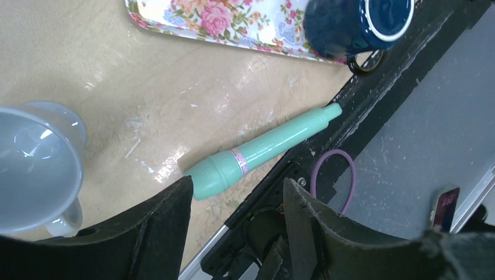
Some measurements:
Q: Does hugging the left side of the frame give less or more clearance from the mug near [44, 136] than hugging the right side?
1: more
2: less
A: 2
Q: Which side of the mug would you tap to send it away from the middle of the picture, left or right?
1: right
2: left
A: 1
